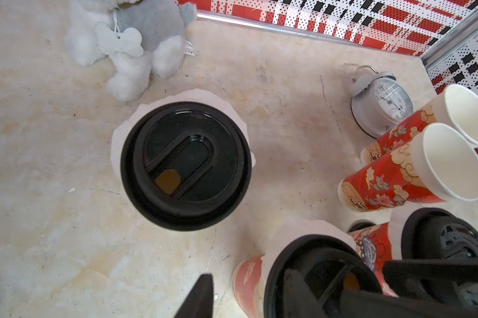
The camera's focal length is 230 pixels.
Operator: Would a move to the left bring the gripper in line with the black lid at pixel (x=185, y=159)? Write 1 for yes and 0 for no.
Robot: 1
